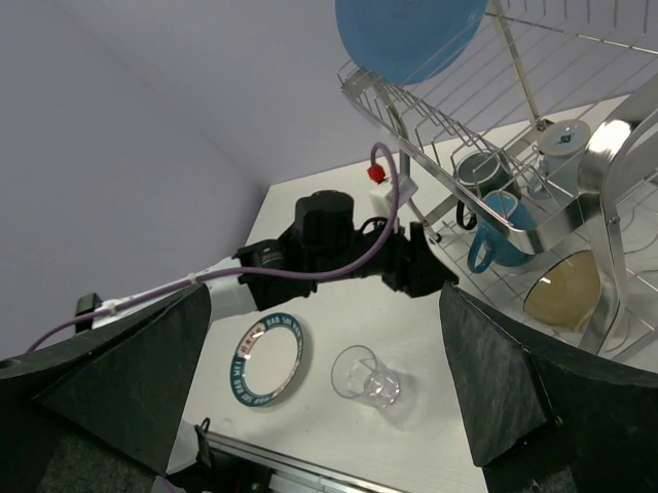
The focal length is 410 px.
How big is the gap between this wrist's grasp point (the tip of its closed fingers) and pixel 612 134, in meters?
0.19

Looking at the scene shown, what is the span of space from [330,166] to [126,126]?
51.5cm

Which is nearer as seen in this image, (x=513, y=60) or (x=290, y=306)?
(x=513, y=60)

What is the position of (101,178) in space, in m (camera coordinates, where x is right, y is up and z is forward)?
(-0.532, 0.150, 0.902)

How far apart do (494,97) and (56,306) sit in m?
0.97

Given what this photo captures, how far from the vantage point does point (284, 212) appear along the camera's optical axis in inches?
44.73

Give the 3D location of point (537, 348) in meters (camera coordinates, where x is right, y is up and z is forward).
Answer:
(0.043, -0.022, 0.085)

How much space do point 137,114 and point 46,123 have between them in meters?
0.21

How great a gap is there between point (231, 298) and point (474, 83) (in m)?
0.62

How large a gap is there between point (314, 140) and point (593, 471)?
3.380 feet

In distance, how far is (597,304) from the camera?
1.142 ft

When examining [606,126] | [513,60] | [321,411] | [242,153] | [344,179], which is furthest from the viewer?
[242,153]

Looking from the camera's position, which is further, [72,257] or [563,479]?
[72,257]

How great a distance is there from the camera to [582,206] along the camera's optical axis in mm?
264

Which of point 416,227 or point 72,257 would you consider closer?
point 416,227

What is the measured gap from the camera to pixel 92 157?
0.89 metres

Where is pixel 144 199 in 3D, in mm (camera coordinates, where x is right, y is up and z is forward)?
(-470, 110, 978)

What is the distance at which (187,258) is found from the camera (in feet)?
3.46

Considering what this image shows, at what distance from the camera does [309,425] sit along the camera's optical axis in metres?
0.72

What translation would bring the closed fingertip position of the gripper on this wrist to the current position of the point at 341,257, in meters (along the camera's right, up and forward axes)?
(0.011, 0.003, 0.364)

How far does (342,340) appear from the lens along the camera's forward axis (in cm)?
77.8

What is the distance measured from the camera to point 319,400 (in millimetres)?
735

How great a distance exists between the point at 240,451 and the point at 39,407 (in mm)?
810

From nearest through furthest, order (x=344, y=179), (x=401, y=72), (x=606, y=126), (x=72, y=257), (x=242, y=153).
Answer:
(x=606, y=126), (x=401, y=72), (x=72, y=257), (x=344, y=179), (x=242, y=153)

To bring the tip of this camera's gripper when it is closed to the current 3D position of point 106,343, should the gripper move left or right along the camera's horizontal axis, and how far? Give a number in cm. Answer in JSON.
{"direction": "left", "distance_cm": 4.6}

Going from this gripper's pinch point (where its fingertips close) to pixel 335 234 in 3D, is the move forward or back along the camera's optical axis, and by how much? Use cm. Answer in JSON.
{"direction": "forward", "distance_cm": 33.8}

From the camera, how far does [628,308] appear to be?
1.618 ft
